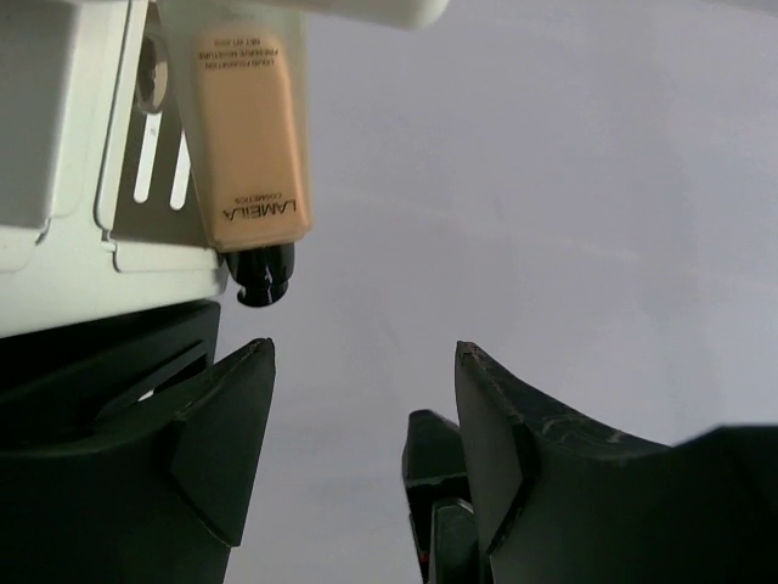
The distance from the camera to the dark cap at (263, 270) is 6in.
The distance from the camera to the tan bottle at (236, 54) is 5in.
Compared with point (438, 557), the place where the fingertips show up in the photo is higher.
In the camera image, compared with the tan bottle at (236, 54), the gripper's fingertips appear lower.
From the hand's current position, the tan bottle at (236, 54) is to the left.
